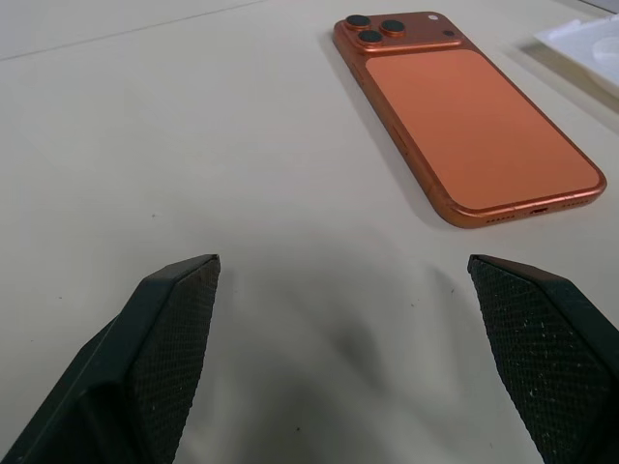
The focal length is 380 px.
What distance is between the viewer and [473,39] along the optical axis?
24.6 centimetres

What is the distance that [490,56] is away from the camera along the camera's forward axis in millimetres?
234

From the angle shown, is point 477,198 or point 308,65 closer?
point 477,198

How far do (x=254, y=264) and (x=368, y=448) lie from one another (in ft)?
0.21

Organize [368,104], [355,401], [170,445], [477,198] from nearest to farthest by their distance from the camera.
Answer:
[170,445]
[355,401]
[477,198]
[368,104]

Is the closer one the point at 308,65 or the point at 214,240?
the point at 214,240

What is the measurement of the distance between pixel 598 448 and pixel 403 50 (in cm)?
19.5

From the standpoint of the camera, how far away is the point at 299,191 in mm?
152

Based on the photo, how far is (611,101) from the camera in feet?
0.67

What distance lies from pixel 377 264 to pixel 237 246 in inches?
1.92

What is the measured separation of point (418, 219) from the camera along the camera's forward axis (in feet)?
0.48

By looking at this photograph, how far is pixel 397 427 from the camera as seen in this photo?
0.10m

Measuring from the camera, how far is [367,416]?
0.10 metres

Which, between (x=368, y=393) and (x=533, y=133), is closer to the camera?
(x=368, y=393)

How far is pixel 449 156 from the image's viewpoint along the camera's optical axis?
15.5 cm

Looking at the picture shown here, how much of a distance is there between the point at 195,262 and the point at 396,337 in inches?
2.52

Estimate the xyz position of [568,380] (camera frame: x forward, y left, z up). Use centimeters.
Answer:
(6.4, -4.4, -2.5)

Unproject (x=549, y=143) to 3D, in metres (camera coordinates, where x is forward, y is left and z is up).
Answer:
(0.163, -0.103, 0.039)

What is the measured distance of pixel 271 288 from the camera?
0.403ft

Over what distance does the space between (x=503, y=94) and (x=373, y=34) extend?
0.246 ft

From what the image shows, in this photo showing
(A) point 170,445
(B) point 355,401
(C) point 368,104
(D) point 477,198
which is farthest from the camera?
(C) point 368,104

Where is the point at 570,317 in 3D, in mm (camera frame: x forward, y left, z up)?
(65, -45, -15)

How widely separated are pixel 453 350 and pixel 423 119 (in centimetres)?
10.4
